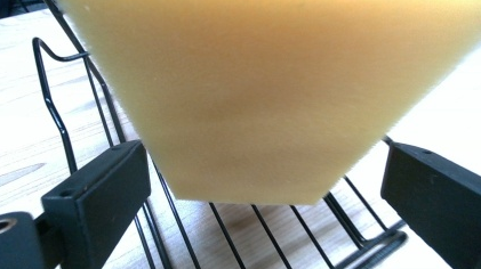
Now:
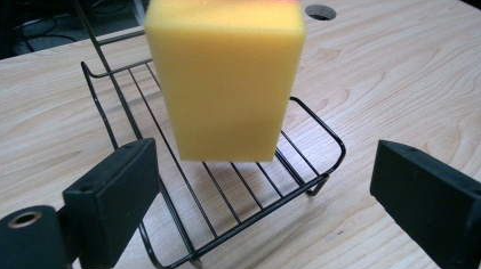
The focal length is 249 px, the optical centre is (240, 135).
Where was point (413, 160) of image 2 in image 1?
on the gripper
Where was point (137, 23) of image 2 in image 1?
out of view
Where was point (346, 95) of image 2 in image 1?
hidden
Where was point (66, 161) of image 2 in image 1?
[23, 178]
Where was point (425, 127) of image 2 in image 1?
out of view
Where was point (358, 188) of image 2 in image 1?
hidden
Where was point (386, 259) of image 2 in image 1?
out of view
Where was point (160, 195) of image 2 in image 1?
[147, 235]
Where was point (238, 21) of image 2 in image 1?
out of view
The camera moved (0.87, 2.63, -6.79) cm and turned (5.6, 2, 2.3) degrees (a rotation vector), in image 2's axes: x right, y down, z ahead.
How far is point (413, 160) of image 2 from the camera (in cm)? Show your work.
Match in image 1: it moves with the camera, so can't triangulate
Estimated depth ~ 7.7 cm
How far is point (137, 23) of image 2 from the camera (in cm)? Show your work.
Match in image 1: out of view, so can't triangulate
Estimated depth ~ 152.0 cm
